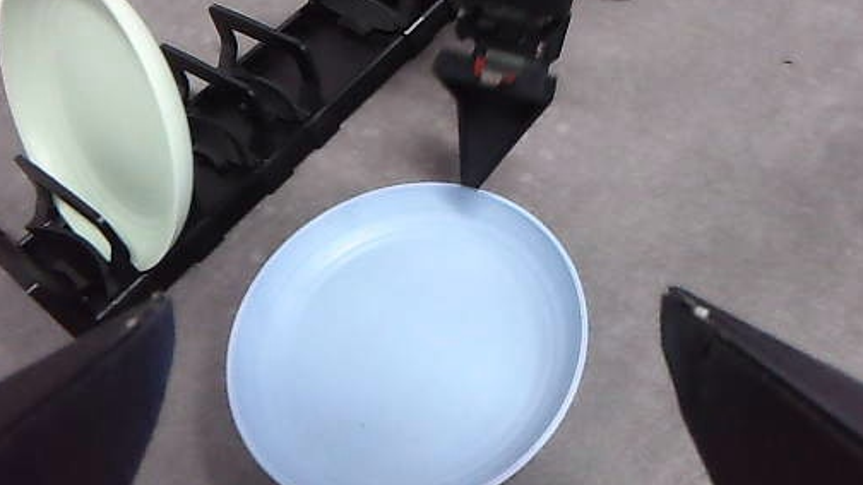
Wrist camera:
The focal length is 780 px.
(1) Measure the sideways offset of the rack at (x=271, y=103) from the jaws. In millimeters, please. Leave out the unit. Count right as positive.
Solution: -105
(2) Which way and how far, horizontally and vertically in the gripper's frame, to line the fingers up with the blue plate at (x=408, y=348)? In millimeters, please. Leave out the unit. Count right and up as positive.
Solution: (-6, -181)
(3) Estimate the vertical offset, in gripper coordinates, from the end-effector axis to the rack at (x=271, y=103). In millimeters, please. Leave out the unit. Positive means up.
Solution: -84
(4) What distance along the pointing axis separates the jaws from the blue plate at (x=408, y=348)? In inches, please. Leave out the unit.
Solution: 10.2
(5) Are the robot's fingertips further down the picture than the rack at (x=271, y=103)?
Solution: yes
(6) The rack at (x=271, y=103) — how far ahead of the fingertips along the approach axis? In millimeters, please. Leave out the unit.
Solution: 418
